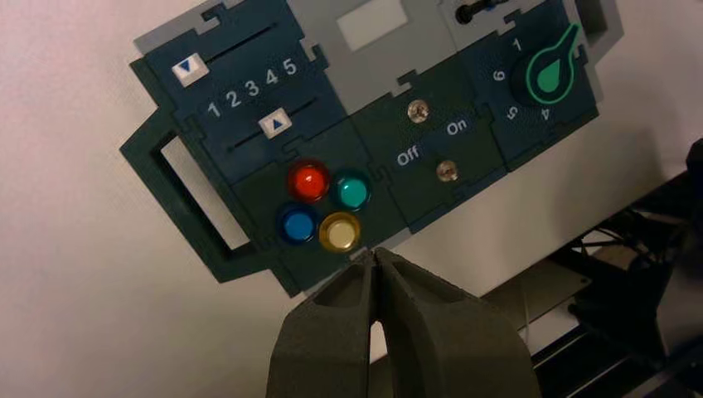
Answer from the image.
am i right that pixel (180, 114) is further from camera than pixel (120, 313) Nope.
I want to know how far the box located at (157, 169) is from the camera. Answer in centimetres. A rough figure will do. 24 cm.
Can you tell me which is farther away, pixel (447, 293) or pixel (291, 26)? Pixel (291, 26).
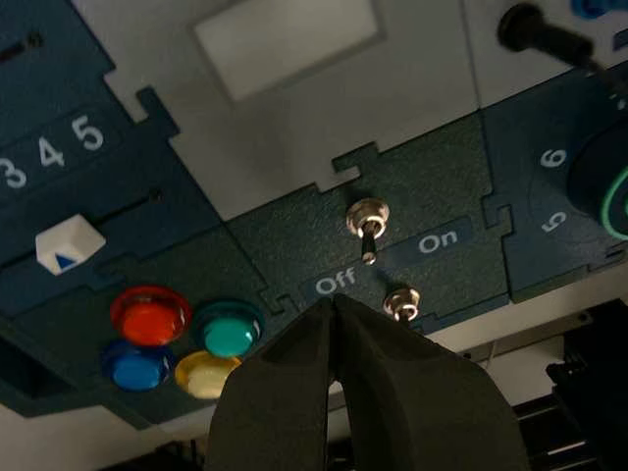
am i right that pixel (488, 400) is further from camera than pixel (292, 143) Nope.
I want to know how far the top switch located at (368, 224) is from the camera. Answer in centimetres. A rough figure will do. 16 cm.
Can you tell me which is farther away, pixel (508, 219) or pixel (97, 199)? Pixel (508, 219).
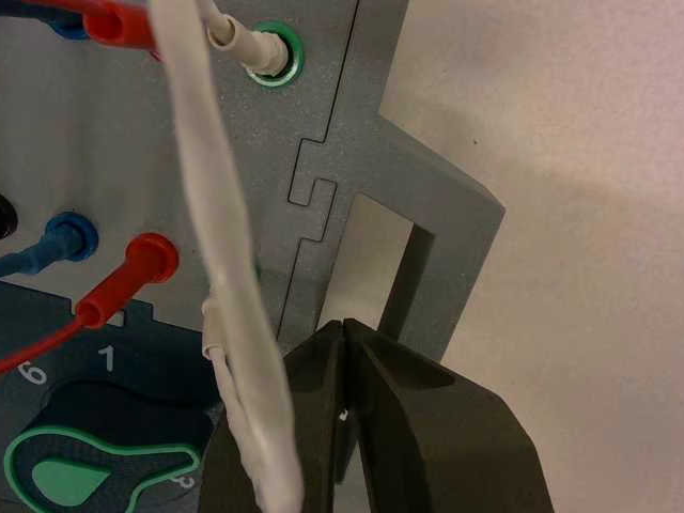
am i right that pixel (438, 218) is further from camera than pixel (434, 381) Yep.
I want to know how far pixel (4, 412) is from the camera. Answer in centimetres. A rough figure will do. 15 cm.
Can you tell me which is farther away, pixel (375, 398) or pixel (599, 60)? Pixel (599, 60).
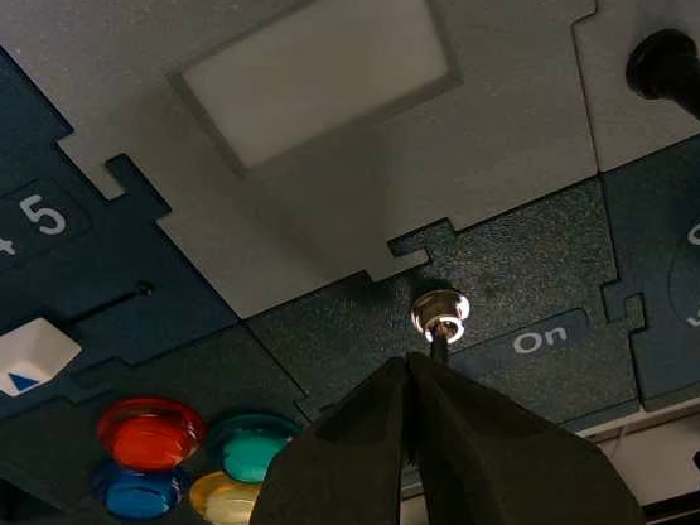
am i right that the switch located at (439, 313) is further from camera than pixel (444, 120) Yep.
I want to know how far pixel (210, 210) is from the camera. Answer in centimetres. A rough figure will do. 13 cm.
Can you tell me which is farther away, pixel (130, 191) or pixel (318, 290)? Pixel (318, 290).
